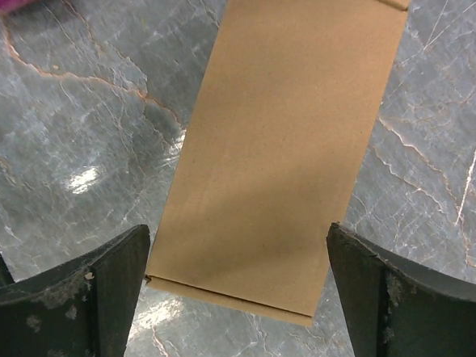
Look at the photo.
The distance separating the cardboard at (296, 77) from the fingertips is 8 cm.
